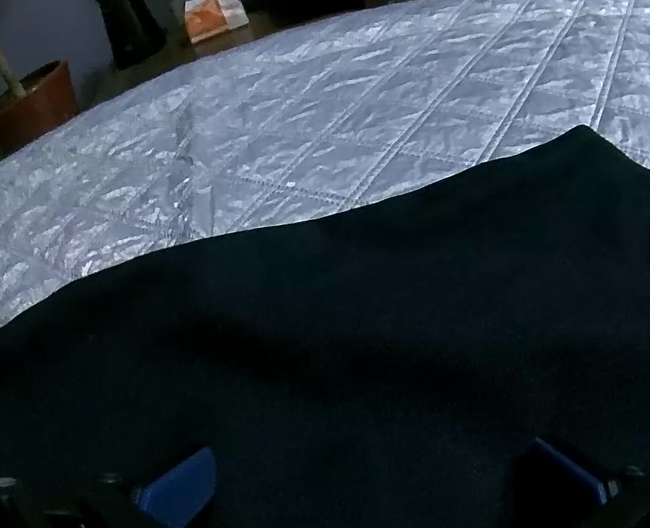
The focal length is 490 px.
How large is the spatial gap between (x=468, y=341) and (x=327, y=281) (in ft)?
0.208

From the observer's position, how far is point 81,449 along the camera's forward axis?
0.548 feet

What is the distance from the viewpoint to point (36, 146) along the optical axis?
44.3 cm

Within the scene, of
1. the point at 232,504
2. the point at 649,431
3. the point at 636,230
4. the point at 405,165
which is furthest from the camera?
the point at 405,165

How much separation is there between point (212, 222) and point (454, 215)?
0.132 metres

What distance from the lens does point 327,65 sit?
374 millimetres

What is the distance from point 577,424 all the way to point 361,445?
6.6cm

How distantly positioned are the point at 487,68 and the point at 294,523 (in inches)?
12.70

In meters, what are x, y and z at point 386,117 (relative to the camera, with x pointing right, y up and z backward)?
(0.037, 0.095, -0.300)

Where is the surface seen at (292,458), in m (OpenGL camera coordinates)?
(-0.011, -0.059, -0.141)

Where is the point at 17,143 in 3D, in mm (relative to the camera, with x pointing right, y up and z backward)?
(-634, 269, -839)

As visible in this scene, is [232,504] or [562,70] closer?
[232,504]

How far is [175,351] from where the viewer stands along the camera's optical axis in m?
0.185

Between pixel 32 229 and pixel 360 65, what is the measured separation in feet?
0.926

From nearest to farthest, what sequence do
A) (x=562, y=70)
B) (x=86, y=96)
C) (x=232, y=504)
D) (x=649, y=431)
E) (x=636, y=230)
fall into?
(x=649, y=431), (x=232, y=504), (x=636, y=230), (x=562, y=70), (x=86, y=96)

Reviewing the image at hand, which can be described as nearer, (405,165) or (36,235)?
(405,165)

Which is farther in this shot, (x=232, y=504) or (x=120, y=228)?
(x=120, y=228)

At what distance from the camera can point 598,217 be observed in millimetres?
183

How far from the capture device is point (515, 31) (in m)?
0.368

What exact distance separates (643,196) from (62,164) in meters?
0.432

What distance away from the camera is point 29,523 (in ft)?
0.222

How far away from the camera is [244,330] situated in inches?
6.98

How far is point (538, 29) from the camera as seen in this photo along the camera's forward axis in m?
0.367
